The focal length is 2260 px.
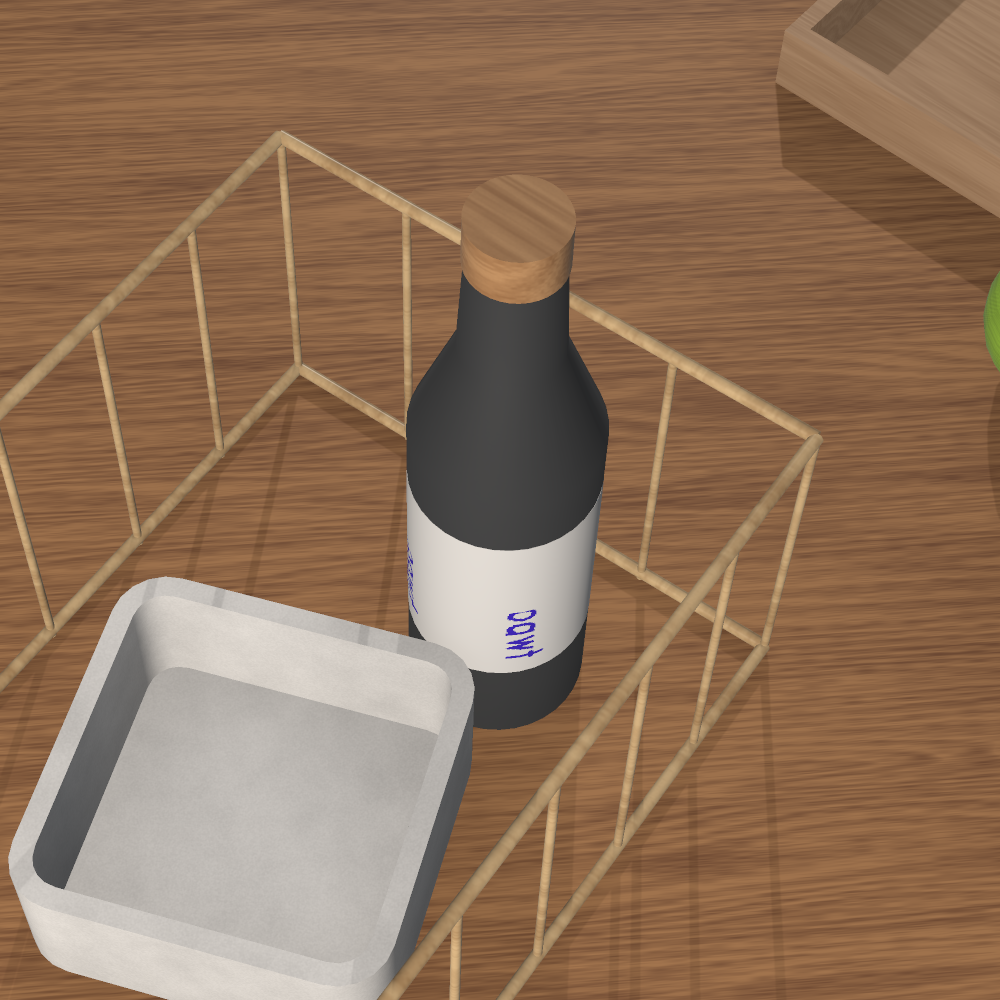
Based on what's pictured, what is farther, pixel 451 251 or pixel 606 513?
pixel 451 251

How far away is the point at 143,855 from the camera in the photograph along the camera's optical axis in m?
0.734

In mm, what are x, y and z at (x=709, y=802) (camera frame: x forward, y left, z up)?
(753, -70, -101)

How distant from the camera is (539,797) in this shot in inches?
23.93

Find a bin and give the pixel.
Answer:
(245, 800)

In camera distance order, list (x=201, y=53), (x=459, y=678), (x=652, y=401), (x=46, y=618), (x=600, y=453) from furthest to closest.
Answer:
1. (x=201, y=53)
2. (x=652, y=401)
3. (x=46, y=618)
4. (x=459, y=678)
5. (x=600, y=453)

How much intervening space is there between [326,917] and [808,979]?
155mm

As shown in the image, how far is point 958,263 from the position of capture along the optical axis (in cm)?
88.3

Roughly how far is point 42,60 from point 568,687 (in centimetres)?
36.1

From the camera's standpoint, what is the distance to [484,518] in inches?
25.85

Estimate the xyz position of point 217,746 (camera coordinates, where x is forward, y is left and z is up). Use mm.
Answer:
(756, 95, -82)

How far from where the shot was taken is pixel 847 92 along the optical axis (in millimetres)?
908

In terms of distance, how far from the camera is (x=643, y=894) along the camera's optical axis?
735 millimetres

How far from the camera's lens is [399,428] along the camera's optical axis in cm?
82.7

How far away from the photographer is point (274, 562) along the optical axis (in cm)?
80.0

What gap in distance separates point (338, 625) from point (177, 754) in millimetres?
76

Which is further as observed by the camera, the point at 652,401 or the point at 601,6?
the point at 601,6

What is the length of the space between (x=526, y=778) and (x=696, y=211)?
258 mm
